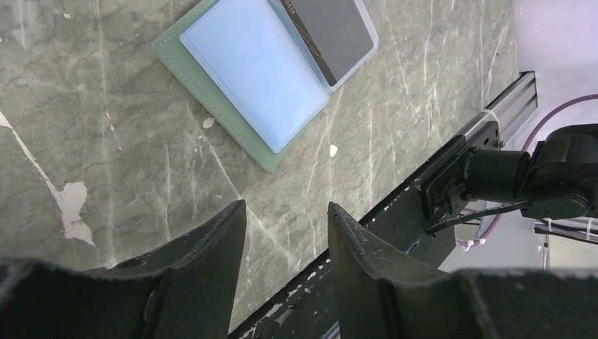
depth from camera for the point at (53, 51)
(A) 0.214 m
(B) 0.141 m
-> (B) 0.141 m
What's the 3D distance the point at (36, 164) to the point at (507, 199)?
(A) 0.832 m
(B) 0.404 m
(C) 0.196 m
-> (B) 0.404 m
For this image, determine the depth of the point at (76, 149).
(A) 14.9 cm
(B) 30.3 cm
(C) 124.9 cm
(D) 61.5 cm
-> (A) 14.9 cm
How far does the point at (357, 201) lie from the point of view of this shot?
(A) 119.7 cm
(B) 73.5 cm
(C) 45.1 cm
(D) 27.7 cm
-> (D) 27.7 cm
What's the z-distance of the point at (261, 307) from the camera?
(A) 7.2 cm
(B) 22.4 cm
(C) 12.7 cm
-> (B) 22.4 cm
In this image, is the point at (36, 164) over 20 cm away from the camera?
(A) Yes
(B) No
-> (B) No
